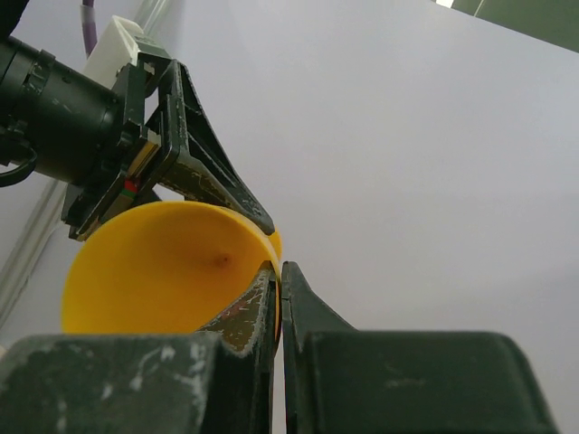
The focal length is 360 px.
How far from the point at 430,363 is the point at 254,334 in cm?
4.9

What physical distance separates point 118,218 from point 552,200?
648 mm

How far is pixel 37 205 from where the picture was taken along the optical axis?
681 millimetres

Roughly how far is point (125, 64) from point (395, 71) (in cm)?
52.0

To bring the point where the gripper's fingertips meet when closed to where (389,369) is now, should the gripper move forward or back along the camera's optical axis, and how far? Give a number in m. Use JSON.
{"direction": "back", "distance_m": 0.117}

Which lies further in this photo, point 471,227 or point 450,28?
point 450,28

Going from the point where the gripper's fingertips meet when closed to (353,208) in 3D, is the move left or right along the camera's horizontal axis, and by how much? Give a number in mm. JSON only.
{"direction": "right", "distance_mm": 114}

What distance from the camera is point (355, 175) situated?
61.8cm

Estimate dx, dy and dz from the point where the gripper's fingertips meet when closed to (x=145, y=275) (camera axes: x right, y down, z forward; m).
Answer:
(-0.066, 0.007, 0.021)

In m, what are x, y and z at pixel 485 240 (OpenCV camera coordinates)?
(0.319, 0.033, 0.573)

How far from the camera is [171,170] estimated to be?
0.548 feet

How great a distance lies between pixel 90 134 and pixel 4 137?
0.035 meters

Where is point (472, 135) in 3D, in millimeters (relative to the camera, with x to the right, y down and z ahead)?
(309, -143, 593)

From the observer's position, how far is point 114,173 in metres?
0.170

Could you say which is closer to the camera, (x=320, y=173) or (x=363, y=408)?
(x=363, y=408)

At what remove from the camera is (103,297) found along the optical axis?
5.98 inches

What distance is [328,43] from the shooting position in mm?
645

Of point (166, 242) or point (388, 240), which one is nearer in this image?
point (166, 242)

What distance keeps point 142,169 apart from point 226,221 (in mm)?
48

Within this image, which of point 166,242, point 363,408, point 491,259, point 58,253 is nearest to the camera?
point 363,408

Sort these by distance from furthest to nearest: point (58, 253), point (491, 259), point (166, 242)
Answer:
point (58, 253) > point (491, 259) > point (166, 242)

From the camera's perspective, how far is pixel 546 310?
21.56 inches

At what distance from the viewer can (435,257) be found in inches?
22.97

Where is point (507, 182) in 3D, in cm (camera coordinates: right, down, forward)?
(35.7, -6.2, 57.7)

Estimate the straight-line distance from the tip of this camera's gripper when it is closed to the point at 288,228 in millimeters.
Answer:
478

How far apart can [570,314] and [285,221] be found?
0.472 m

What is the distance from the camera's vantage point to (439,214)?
1.932 ft
